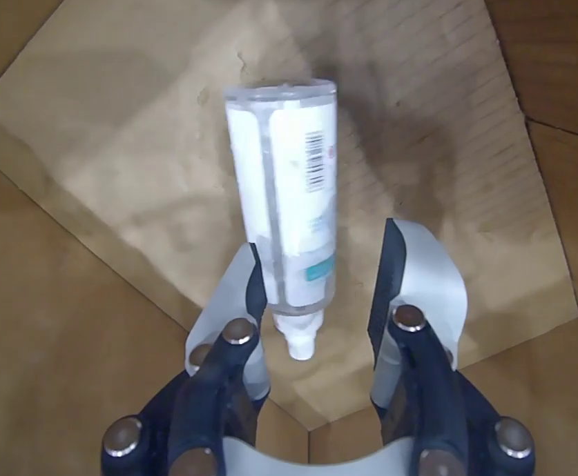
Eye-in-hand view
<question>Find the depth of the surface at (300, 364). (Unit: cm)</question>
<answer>That's 23.0cm.</answer>
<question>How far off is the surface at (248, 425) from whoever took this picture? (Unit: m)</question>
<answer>Maybe 0.083m.</answer>
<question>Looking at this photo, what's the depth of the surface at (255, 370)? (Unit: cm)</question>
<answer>Depth: 8.7cm.</answer>
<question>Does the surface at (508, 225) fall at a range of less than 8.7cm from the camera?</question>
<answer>No</answer>
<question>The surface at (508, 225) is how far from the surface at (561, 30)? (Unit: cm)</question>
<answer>About 10.6cm, straight-line.</answer>
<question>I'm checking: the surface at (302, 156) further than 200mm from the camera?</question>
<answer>No</answer>
